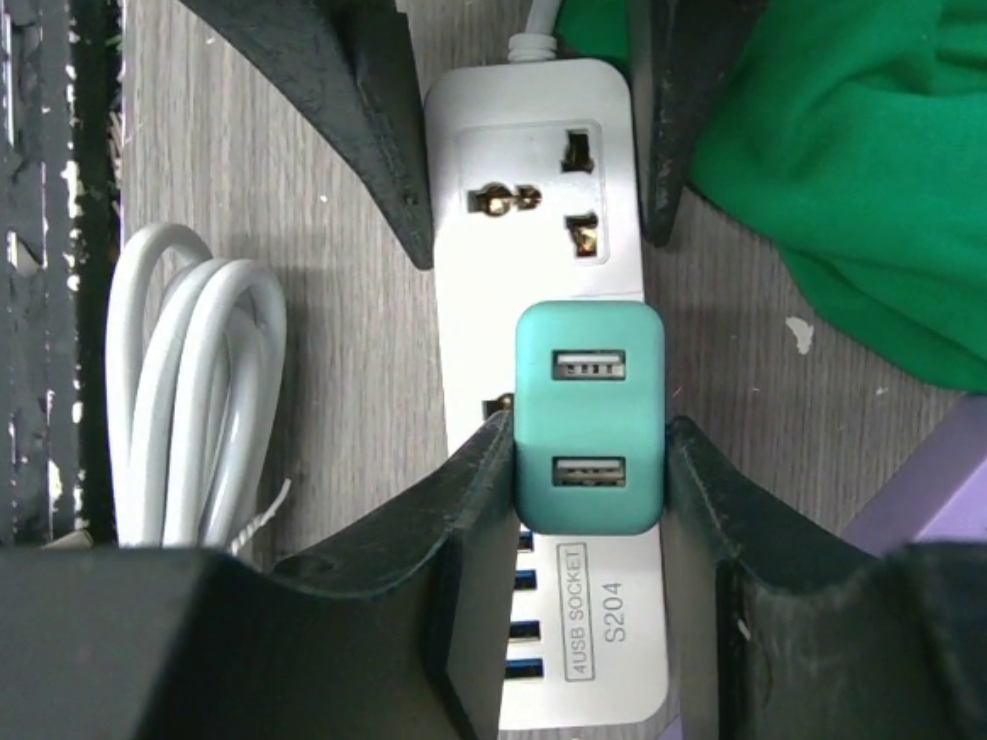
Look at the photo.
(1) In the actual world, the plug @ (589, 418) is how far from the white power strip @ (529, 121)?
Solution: 8.0 centimetres
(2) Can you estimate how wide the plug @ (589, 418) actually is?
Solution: 2.5 centimetres
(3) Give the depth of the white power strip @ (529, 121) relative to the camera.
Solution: 16.9 centimetres
